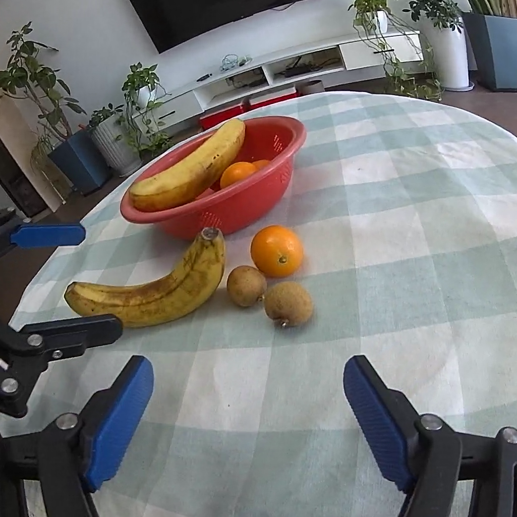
<question>Picture a shutter sliding up over the image from the bottom. Which gets covered first: the brown fruit at 288,302 or the banana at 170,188?</question>
<answer>the brown fruit</answer>
<question>To bring the banana horizontally closer to the orange at 277,250, is moving it leftward in the image the wrong way?</question>
<answer>yes</answer>
<question>Suppose the banana and a cup placed at the exact middle of the image trade positions. Which way does the cup travel, left or right?</question>
<answer>left</answer>
<question>Suppose the photo is turned upside down. Does the banana end up nearer the top than the brown fruit at 288,302?</question>
<answer>no</answer>
<question>Considering only the banana and the brown fruit at 288,302, is the banana in the background or the foreground?</question>
<answer>the background</answer>
